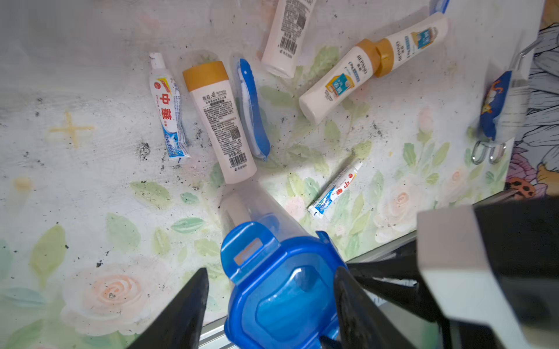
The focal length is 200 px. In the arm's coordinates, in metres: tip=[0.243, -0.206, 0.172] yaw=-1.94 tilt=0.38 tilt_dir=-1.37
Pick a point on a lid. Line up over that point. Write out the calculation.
Lid: at (281, 287)
Where the gripper would land: (260, 248)
Offset right in the picture ≈ 0.011 m
Offset up in the picture ≈ -0.025 m
Picture right, in the arm's axes = (cos(yaw), sin(yaw)) = (cos(-1.94), sin(-1.94)) = (-0.361, -0.933)
Picture up, in the arm's axes = (-sin(yaw), cos(yaw)) = (0.933, -0.361)
Move = offset right * picture right + offset up * picture up = 0.011 * (-0.361, -0.933) + (-0.025) * (0.933, -0.361) = (-0.027, -0.001) m
Goal = tip + move = (0.243, -0.206) + (-0.027, -0.001) = (0.216, -0.207) m
Length of the move = sqrt((-0.027)^2 + (-0.001)^2) = 0.027 m
Lined up already (within 0.02 m)? 0.027 >= 0.02, so no
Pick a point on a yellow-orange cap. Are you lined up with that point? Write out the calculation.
Yellow-orange cap: at (207, 76)
Where the gripper would land: (260, 248)
Offset right in the picture ≈ -0.021 m
Offset up in the picture ≈ 0.106 m
Picture right, in the arm's axes = (cos(yaw), sin(yaw)) = (cos(-1.94), sin(-1.94)) = (-0.361, -0.933)
Picture up, in the arm's axes = (-sin(yaw), cos(yaw)) = (0.933, -0.361)
Move = offset right * picture right + offset up * picture up = -0.021 * (-0.361, -0.933) + 0.106 * (0.933, -0.361) = (0.106, -0.019) m
Goal = tip + move = (0.243, -0.206) + (0.106, -0.019) = (0.349, -0.225) m
Length of the move = sqrt(0.106^2 + (-0.019)^2) = 0.108 m
Lined up (within 0.02 m)? 0.108 >= 0.02, so no
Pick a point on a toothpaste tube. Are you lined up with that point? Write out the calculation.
Toothpaste tube: at (166, 105)
Where the gripper would land: (260, 248)
Offset right in the picture ≈ -0.060 m
Offset up in the picture ≈ 0.081 m
Picture right, in the arm's axes = (cos(yaw), sin(yaw)) = (cos(-1.94), sin(-1.94)) = (-0.361, -0.933)
Picture up, in the arm's axes = (-sin(yaw), cos(yaw)) = (0.933, -0.361)
Move = offset right * picture right + offset up * picture up = -0.060 * (-0.361, -0.933) + 0.081 * (0.933, -0.361) = (0.097, 0.027) m
Goal = tip + move = (0.243, -0.206) + (0.097, 0.027) = (0.340, -0.179) m
Length of the move = sqrt(0.097^2 + 0.027^2) = 0.101 m
Lined up (within 0.02 m)? 0.101 >= 0.02, so no
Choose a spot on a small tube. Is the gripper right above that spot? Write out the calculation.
Small tube: at (334, 190)
Where the gripper would land: (260, 248)
Offset right in the picture ≈ 0.145 m
Offset up in the picture ≈ -0.031 m (as if seen from straight overhead; perspective puts the point's pixel above the landing spot)
Picture right, in the arm's axes = (cos(yaw), sin(yaw)) = (cos(-1.94), sin(-1.94)) = (-0.361, -0.933)
Picture up, in the arm's axes = (-sin(yaw), cos(yaw)) = (0.933, -0.361)
Move = offset right * picture right + offset up * picture up = 0.145 * (-0.361, -0.933) + (-0.031) * (0.933, -0.361) = (-0.081, -0.124) m
Goal = tip + move = (0.243, -0.206) + (-0.081, -0.124) = (0.162, -0.330) m
Length of the move = sqrt((-0.081)^2 + (-0.124)^2) = 0.148 m
Lined up (within 0.02 m)? 0.148 >= 0.02, so no
